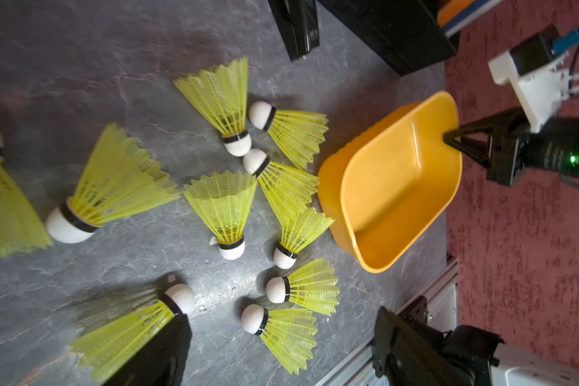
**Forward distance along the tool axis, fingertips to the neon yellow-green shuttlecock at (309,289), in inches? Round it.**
Still 5 inches.

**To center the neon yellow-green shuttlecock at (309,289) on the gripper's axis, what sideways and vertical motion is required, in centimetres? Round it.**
It's 3 centimetres to the right and 12 centimetres down in the gripper's frame.

